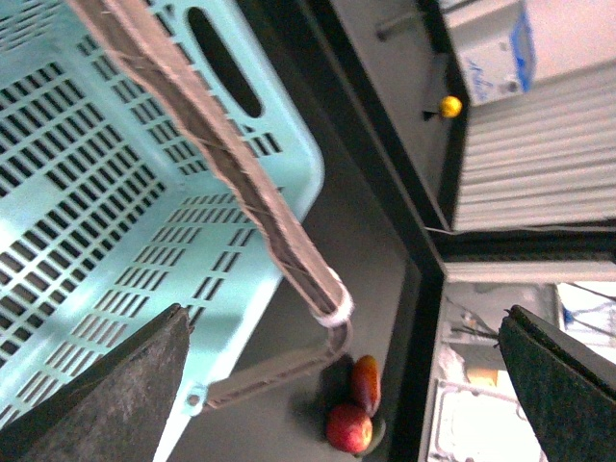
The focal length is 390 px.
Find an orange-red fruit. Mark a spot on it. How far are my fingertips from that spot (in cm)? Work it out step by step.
Where the fingertips would meet: pixel (341, 316), depth ≈ 10.2 cm
Orange-red fruit: pixel (364, 375), depth ≈ 73.6 cm
Forward = object depth - fingertip depth = 73.6 - 10.2 = 63.4 cm
Right of the fingertips ≈ 10.0 cm
Down from the fingertips ≈ 24.8 cm
Total distance = sqrt(forward^2 + right^2 + down^2) = sqrt(63.4^2 + 10.0^2 + 24.8^2) = 68.8 cm
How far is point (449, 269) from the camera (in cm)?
108.5
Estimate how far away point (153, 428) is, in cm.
8.4
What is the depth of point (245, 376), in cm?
24.0
